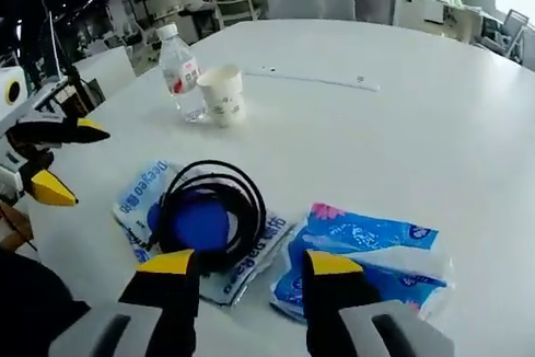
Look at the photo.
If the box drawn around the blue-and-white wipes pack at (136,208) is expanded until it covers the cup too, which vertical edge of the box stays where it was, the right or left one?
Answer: Left.
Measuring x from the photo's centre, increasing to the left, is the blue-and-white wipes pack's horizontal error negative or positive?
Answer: Positive.
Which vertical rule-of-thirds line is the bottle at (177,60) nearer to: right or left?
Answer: Left.
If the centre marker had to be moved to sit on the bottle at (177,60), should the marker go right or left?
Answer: Left.
